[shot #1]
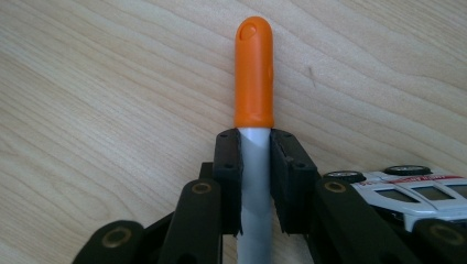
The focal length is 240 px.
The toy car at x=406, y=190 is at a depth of seven centimetres.
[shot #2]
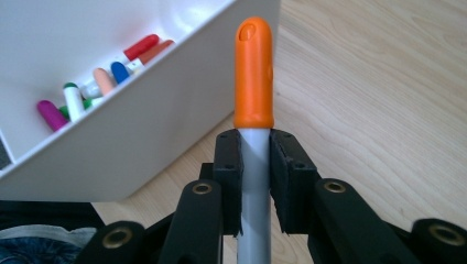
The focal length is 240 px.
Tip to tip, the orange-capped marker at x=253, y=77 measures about four centimetres.
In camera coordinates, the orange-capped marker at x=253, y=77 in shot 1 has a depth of eight centimetres.
